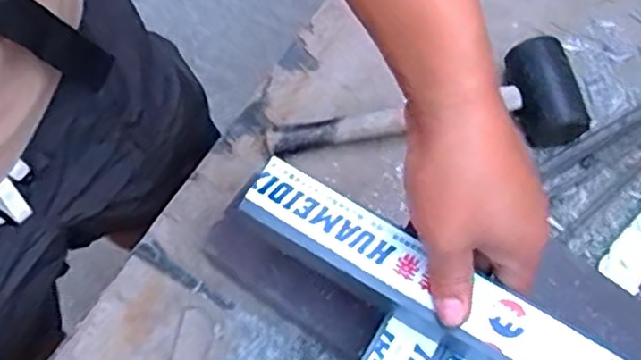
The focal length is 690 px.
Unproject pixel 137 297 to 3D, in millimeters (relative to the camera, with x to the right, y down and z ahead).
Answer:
(-163, 105, 616)

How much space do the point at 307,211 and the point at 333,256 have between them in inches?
1.35

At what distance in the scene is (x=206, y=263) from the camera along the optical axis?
63.1cm

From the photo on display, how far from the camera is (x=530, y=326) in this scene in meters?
0.417

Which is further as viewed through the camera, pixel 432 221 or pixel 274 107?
pixel 274 107

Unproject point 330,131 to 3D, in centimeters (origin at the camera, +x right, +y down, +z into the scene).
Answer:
(1.0, -4.6, 65.8)

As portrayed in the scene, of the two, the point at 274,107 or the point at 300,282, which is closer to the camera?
the point at 300,282

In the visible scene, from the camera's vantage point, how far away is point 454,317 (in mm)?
407

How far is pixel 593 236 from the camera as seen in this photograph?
65.1 cm

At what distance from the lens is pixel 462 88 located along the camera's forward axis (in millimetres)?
350

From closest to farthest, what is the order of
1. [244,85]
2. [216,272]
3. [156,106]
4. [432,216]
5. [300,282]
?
[432,216]
[300,282]
[216,272]
[156,106]
[244,85]

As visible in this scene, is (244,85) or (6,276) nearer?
(6,276)

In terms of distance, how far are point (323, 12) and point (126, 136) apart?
23.9 centimetres

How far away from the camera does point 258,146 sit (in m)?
0.672

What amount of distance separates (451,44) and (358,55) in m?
0.367

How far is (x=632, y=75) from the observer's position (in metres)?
0.704

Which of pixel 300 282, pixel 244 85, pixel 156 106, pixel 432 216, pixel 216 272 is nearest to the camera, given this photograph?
pixel 432 216

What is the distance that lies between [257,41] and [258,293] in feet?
3.304

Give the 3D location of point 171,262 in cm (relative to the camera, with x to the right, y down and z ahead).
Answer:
(-13.6, 7.5, 62.9)

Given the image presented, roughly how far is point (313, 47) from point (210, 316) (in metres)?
0.289

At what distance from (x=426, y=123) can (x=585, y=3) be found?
457mm

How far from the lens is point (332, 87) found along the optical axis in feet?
2.286

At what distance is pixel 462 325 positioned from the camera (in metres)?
0.415
